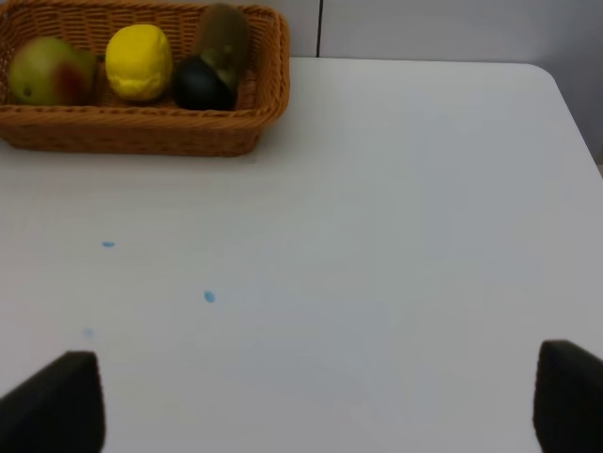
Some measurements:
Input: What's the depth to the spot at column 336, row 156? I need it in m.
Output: The camera is 0.553 meters from the spot at column 336, row 156.
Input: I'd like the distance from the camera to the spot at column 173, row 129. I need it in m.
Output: 0.494 meters, roughly.
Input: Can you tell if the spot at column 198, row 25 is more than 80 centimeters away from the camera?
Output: No.
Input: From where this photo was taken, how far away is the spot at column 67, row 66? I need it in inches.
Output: Somewhere near 20.6 inches.
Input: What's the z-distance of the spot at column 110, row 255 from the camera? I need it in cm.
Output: Roughly 46.2 centimeters.
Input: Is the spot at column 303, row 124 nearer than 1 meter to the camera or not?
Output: Yes.
